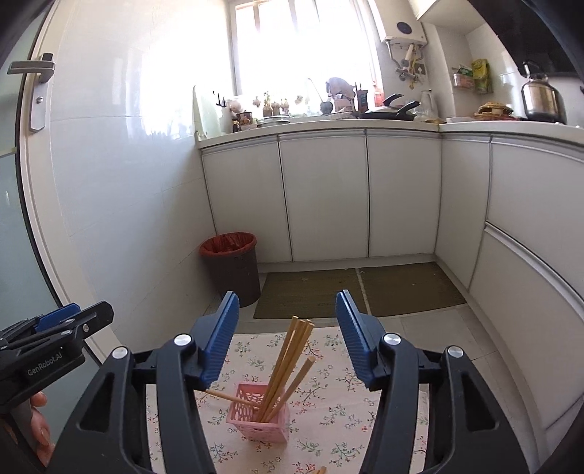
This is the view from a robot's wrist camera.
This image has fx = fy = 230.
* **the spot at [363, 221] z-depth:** 1069 millimetres
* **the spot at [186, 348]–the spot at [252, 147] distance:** 1041 millimetres
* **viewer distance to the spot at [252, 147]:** 987 millimetres
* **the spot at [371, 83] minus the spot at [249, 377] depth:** 865 millimetres
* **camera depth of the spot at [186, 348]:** 74 millimetres
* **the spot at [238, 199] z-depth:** 1100 millimetres
